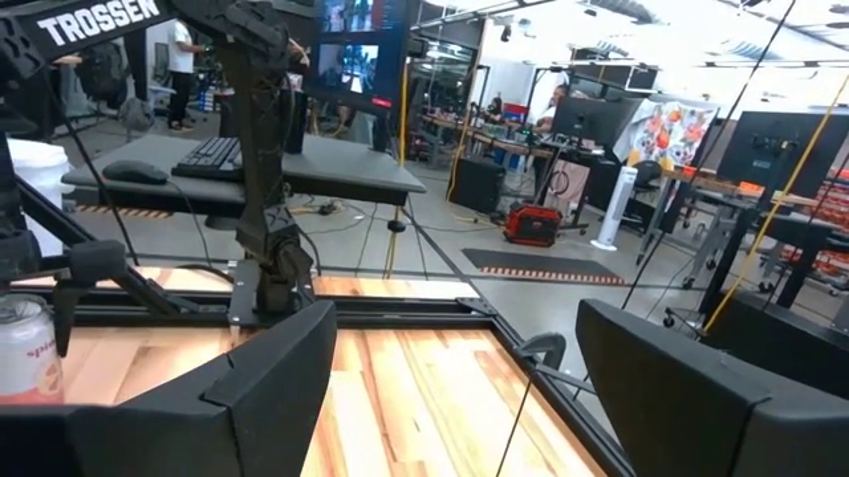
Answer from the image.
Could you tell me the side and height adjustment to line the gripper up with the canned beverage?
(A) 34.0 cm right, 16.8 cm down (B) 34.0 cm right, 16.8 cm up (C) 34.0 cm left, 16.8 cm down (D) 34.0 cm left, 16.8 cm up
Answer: C
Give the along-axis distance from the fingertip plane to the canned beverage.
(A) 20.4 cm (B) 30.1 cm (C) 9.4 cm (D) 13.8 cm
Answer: A
